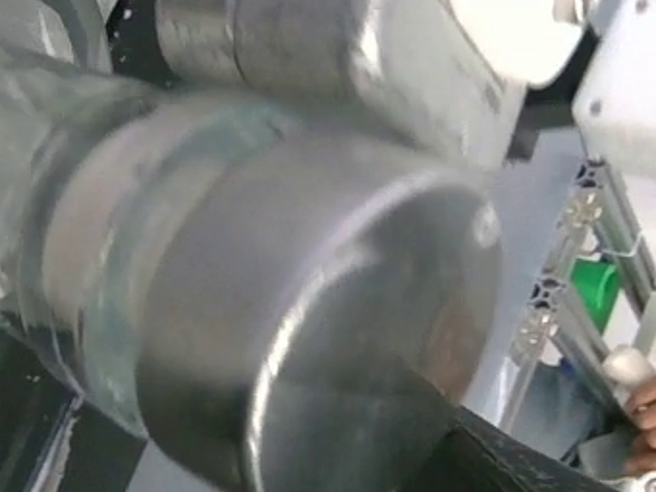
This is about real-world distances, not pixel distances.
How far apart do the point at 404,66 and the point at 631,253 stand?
34.81 inches

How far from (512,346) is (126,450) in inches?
17.56

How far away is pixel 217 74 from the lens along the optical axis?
7.8cm

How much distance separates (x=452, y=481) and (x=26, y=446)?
26.6 centimetres

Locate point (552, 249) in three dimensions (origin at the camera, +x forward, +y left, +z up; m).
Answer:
(0.776, -0.197, -0.005)

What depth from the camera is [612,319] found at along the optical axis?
941 mm

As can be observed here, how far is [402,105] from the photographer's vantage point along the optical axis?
0.075 metres

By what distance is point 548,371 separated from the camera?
896 millimetres

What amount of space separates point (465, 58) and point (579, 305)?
77.9 cm

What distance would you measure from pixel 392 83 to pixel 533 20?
2.1 cm

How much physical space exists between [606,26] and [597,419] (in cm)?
100.1

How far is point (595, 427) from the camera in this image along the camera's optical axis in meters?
1.033

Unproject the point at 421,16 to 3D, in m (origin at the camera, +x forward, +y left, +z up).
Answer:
(0.073, -0.008, 0.019)

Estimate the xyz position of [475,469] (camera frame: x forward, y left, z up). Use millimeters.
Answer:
(104, -18, -27)

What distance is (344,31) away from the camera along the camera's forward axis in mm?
68

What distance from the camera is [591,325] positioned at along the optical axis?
0.853 m

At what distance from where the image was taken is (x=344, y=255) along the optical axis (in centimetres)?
6.1

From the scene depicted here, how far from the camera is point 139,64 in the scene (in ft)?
1.131
